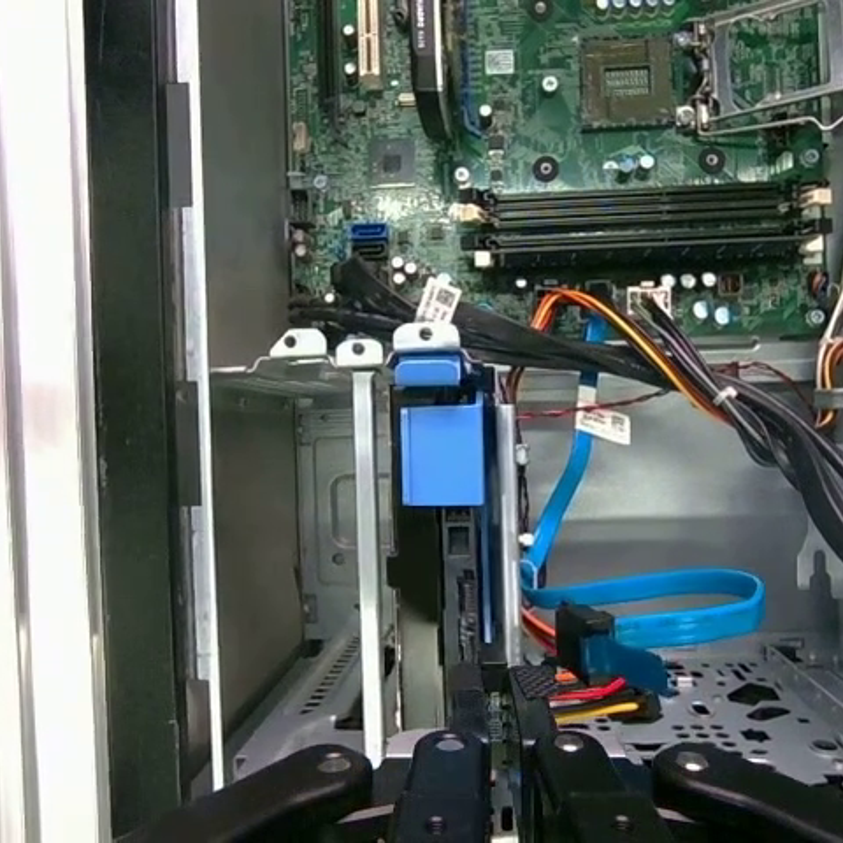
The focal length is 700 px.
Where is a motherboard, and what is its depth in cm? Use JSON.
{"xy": [513, 150], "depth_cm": 32.2}
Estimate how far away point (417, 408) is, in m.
0.183
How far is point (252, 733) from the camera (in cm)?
22.1
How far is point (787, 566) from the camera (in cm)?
33.0
